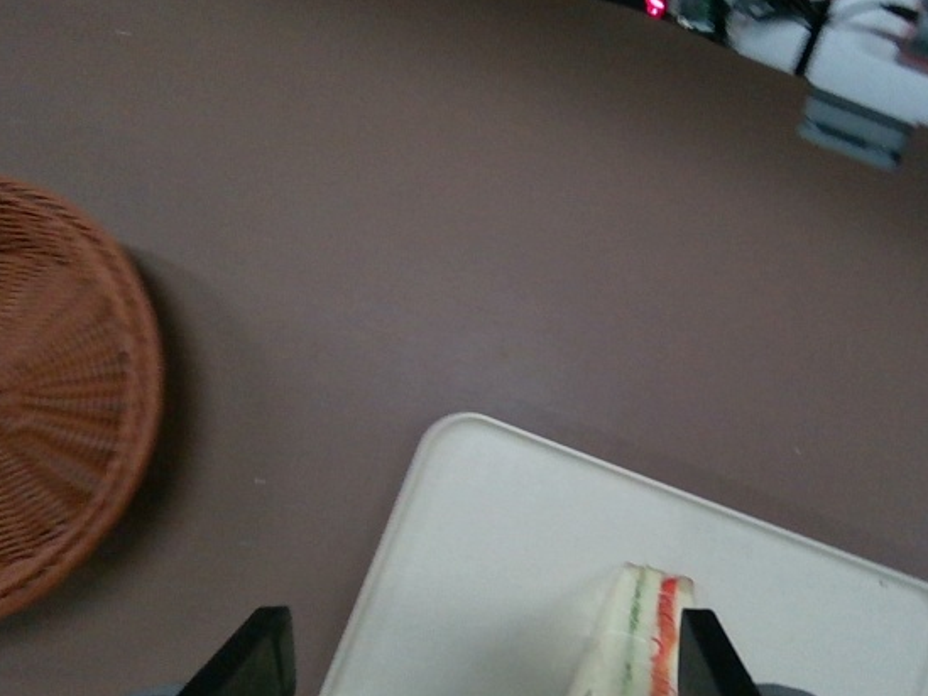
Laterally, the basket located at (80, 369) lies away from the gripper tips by 0.296 meters left.
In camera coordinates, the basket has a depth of 0.438 meters.
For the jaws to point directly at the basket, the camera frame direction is up.
